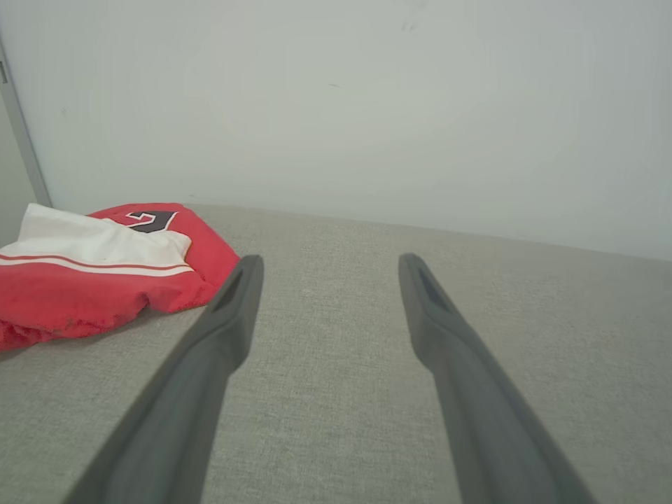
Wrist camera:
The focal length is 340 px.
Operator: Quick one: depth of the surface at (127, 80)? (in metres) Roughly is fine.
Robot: 0.59m from the camera.
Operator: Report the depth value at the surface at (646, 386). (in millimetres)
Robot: 248mm, roughly.
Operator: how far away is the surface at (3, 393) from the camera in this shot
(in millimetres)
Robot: About 222mm from the camera.
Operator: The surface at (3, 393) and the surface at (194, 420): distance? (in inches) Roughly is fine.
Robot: The distance is about 10in.
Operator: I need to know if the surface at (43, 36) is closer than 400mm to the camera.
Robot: no
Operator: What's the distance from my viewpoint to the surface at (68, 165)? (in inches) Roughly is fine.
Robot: Maybe 27in.
